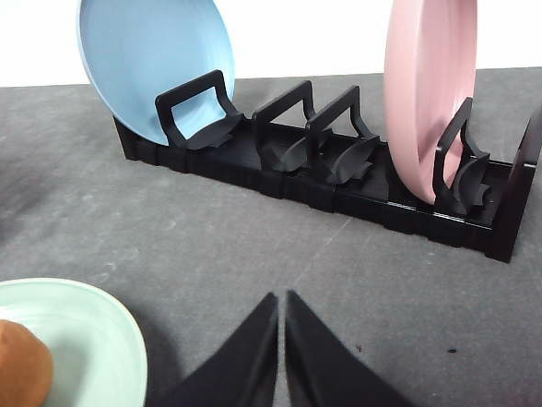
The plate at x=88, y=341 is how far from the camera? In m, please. 0.260
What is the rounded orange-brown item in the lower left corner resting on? It is resting on a pale green plate.
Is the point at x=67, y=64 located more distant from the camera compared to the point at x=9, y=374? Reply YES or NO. YES
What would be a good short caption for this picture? Pastel dishes and a black drying rack on a dark grey surface.
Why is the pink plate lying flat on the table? It isn't; it's standing upright.
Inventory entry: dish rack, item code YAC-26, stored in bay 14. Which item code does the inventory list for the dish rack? The dish rack's item code is YAC-26.
